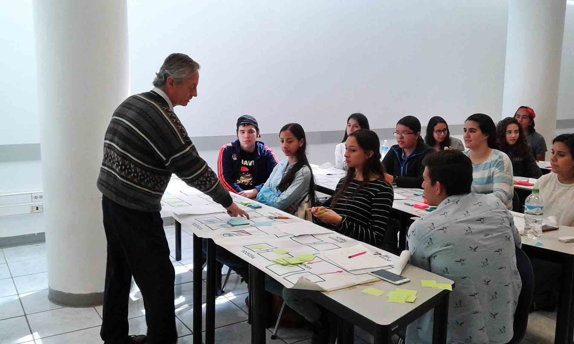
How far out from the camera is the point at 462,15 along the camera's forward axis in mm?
7176

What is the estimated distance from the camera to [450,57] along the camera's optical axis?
7234 millimetres

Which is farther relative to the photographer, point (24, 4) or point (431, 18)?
point (431, 18)

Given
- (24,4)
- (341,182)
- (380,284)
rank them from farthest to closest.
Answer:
(24,4) → (341,182) → (380,284)

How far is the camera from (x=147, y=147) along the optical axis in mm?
2182

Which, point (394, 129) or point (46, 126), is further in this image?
point (394, 129)

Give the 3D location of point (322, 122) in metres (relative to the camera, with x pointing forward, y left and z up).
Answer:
(6.22, -0.47, 0.65)

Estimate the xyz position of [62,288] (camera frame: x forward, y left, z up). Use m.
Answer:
(3.23, 1.53, -0.80)

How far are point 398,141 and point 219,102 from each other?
2.29 meters

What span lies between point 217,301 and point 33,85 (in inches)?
108

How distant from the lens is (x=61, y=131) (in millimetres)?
3037

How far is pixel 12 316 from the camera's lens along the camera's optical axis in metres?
3.06

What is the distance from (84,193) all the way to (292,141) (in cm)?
143

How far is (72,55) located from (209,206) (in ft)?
4.20

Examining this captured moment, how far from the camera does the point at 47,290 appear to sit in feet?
11.4

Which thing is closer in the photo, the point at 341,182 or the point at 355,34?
the point at 341,182

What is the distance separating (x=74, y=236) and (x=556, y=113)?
708 centimetres

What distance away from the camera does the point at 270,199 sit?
326 cm

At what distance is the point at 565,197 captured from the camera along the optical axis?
299 cm

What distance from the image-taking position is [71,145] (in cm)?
305

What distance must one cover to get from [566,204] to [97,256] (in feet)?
10.1

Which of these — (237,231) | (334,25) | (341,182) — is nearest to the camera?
(237,231)

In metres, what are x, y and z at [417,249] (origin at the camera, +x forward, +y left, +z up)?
(1.94, -0.54, -0.32)
